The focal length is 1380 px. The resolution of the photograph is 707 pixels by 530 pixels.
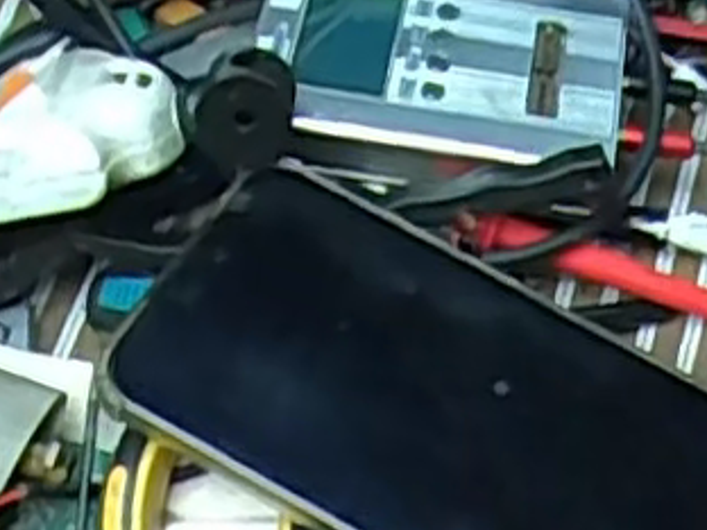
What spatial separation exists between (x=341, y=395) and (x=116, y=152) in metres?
0.079

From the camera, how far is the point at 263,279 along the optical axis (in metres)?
0.336

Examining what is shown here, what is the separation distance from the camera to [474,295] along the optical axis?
33.9 centimetres

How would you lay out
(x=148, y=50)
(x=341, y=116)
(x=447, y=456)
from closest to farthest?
(x=447, y=456)
(x=341, y=116)
(x=148, y=50)

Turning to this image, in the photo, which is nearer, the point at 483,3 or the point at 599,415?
the point at 599,415

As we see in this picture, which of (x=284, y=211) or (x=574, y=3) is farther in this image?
(x=574, y=3)

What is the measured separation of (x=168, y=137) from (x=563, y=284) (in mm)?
121

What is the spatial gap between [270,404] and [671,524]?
0.319 feet

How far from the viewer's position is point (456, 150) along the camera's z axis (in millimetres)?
367

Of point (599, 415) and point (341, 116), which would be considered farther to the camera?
point (341, 116)

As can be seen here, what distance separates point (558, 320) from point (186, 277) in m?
0.091

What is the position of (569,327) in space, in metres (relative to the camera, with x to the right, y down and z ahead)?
(0.054, 0.015, 0.339)

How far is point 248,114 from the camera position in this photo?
340 millimetres

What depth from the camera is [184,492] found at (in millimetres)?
345

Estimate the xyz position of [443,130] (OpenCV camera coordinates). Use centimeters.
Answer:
(2.4, -3.6, 36.7)

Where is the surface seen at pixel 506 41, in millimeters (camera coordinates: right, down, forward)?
(43, -62, 384)

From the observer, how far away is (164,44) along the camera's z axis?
1.355 ft

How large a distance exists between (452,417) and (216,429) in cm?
5.5

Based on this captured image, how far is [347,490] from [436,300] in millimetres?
52

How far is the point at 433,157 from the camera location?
368mm

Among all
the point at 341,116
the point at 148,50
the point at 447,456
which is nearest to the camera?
the point at 447,456

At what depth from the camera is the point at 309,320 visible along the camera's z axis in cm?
33.1

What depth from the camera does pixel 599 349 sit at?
1.103 feet
